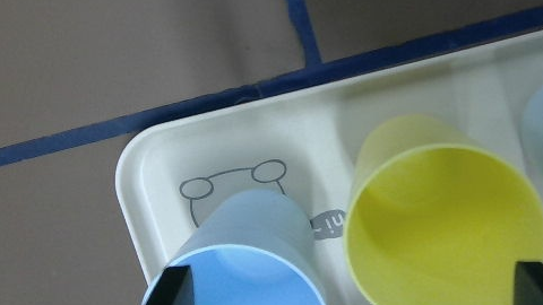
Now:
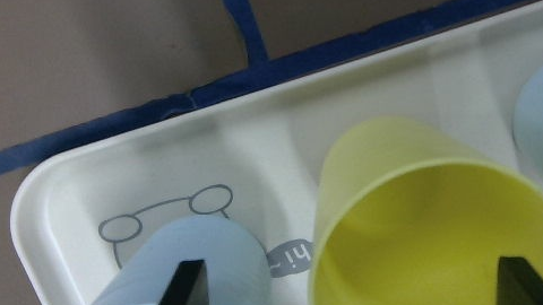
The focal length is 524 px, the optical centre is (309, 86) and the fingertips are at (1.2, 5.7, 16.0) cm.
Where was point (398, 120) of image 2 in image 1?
[423, 118]
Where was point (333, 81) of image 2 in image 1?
[371, 84]
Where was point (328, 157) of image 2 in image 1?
[364, 143]
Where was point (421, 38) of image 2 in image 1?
[446, 53]
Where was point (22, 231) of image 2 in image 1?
[123, 184]
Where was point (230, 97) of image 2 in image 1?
[288, 90]
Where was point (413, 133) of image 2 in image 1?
[430, 128]
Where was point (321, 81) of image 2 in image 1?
[362, 83]
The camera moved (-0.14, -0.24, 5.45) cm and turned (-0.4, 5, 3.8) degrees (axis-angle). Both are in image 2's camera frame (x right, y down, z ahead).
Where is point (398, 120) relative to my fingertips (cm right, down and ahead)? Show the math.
Same point in image 1: (423, 118)
Lens distortion: small
With the camera's turn undone = (423, 118) rotated by (0.4, -5, -3.8) degrees = (378, 108)
Parallax in x = 378 - 398 = -20 px
Pixels from centre = 378 - 309 = 69 px
Depth = (focal length * move right - pixels from centre * move ahead) / parallax = (524 * (-0.14) - 69 * 5.45) / (-20) = (-73.36 - 376.05) / (-20) = -449.41 / (-20) = 22.5 cm
Right of the camera = (x - centre x) * depth / focal length = (398 - 309) * 22.5 / 524 = 3.8 cm
Down from the camera = (y - centre y) * depth / focal length = (120 - 86) * 22.5 / 524 = 1.5 cm
From the fingertips = (right, down, depth) - fingertips = (3.8, 1.5, 22.5) - (1.2, 5.7, 16.0) = (2.6, -4.2, 6.5) cm
Between the fingers? no
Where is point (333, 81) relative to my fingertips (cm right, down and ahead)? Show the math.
Same point in image 1: (371, 84)
Lens distortion: small
With the camera's turn undone = (371, 84) rotated by (0.4, -5, -3.8) degrees = (325, 78)
Parallax in x = 325 - 333 = -8 px, too small to triangulate
Estimated depth ≈ 21.6 cm
Right of the camera = (x - centre x) * depth / focal length = (333 - 309) * 21.6 / 524 = 1.0 cm
Down from the camera = (y - centre y) * depth / focal length = (81 - 86) * 21.6 / 524 = -0.2 cm
From the fingertips = (right, down, depth) - fingertips = (1.0, -0.2, 21.6) - (1.2, 5.7, 16.0) = (-0.2, -5.9, 5.6) cm
Between the fingers? no
